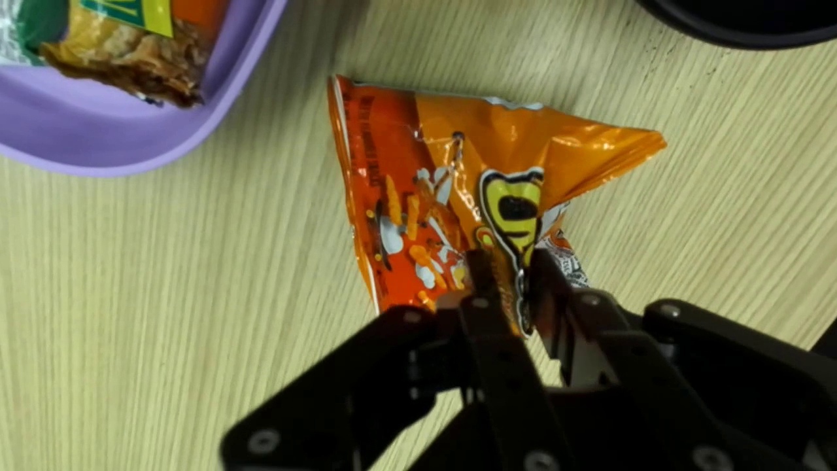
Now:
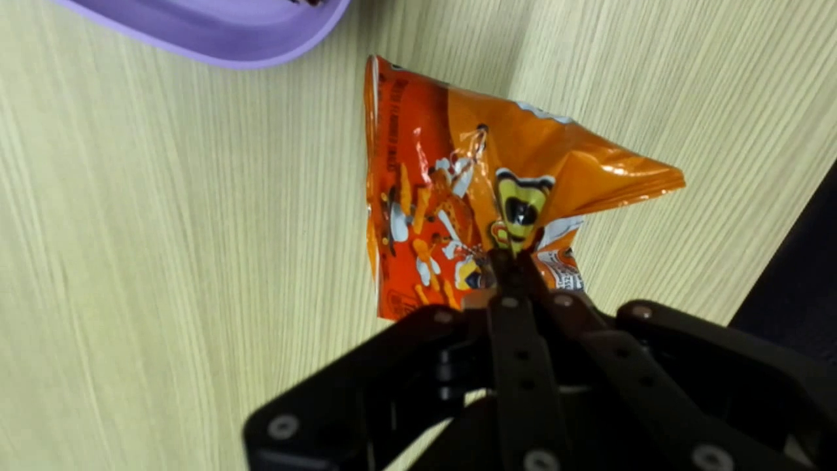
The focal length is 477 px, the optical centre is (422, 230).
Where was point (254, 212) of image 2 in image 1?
[96, 334]
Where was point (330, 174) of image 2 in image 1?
[201, 301]
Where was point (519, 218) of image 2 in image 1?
moved
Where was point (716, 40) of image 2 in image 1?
[682, 212]
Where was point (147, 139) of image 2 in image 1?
out of view
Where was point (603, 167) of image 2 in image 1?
moved
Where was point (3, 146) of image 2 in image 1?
out of view
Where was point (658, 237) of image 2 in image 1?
hidden
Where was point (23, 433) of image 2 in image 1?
out of view
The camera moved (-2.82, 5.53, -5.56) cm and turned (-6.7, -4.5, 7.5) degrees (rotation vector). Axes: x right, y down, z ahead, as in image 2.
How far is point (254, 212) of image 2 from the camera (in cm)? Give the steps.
Match in image 1: (96, 334)
Lens distortion: small
With the camera's turn undone = (96, 334) rotated by (6.7, 4.5, -7.5) degrees = (166, 310)
Disparity in y = 310 - 212 = 98 px
Pixels from centre = 310 - 230 = 80 px
Depth = (focal length × move down - pixels from centre × move ahead) / disparity = (477 × 5.53 - 80 × (-5.56)) / 98 = (2637.81 - (-444.8)) / 98 = 3082.61 / 98 = 31.5 cm
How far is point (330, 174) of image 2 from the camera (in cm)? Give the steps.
Match in image 1: (201, 301)
Lens distortion: small
With the camera's turn undone = (201, 301) rotated by (6.7, 4.5, -7.5) degrees = (254, 268)
Disparity in y = 268 - 174 = 94 px
Pixels from centre = 268 - 230 = 38 px
Depth = (focal length × move down - pixels from centre × move ahead) / disparity = (477 × 5.53 - 38 × (-5.56)) / 94 = (2637.81 - (-211.28)) / 94 = 2849.09 / 94 = 30.3 cm
